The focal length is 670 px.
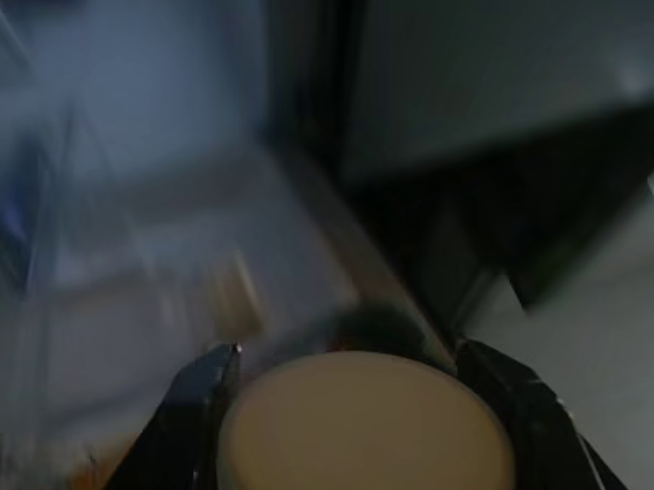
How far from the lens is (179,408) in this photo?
81 mm

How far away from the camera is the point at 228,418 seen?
79mm

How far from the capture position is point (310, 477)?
0.230 ft

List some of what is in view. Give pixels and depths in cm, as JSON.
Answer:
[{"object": "cap", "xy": [364, 474], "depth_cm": 7.1}]

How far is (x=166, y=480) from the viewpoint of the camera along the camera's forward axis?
0.228 feet

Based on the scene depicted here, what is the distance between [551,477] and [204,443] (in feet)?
0.13

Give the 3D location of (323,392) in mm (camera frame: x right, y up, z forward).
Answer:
(0, -19, 83)

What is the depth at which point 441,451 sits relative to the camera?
7.4 centimetres

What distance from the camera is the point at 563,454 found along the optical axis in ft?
0.24

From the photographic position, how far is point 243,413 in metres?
0.08

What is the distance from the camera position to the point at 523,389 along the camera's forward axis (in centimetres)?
8.5

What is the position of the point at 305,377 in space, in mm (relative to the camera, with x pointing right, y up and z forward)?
(-3, -17, 86)
